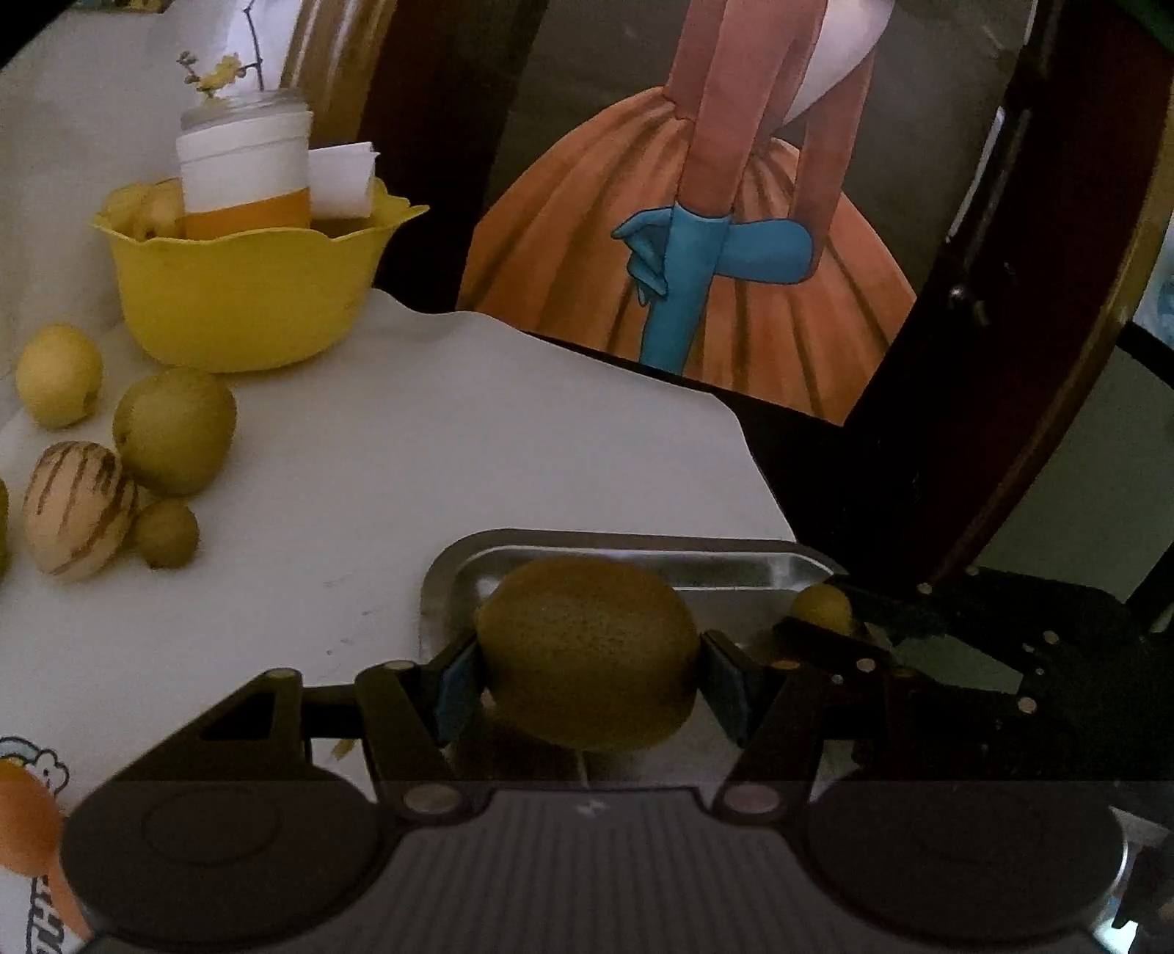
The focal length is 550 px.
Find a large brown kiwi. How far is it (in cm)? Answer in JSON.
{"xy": [588, 643], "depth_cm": 12.7}
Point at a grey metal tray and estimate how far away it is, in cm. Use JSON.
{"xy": [739, 588], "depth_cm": 25.1}
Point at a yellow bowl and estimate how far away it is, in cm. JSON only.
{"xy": [263, 299], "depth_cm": 22.2}
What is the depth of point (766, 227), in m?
0.574
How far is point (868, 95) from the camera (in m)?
0.454
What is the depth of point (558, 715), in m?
0.128
